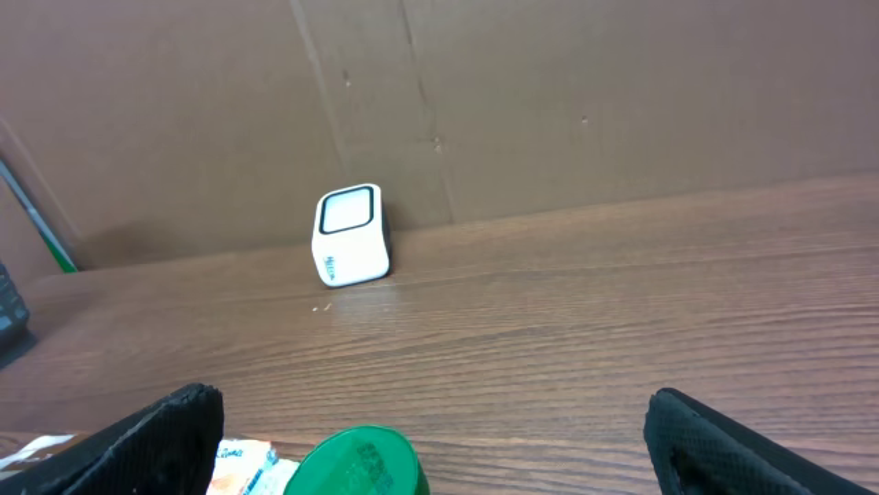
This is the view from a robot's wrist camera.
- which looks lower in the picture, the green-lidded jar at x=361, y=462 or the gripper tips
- the green-lidded jar at x=361, y=462
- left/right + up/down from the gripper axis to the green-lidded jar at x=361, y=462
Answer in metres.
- left: 0.03 m, down: 0.10 m
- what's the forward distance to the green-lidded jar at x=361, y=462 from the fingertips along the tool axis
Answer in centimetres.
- approximately 7 cm
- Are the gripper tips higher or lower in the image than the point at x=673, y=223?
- lower
